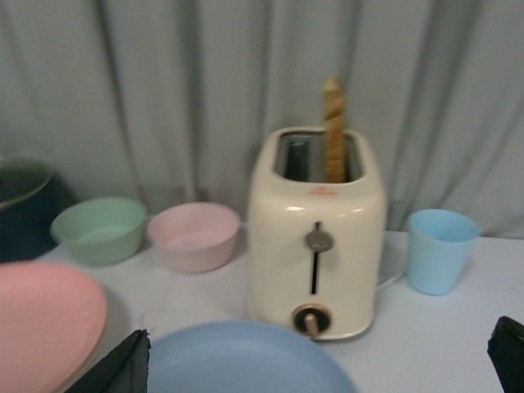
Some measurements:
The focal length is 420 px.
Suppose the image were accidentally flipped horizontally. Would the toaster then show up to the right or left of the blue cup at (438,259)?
right
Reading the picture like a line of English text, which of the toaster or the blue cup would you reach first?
the toaster
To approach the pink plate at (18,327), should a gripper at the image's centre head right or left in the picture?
left
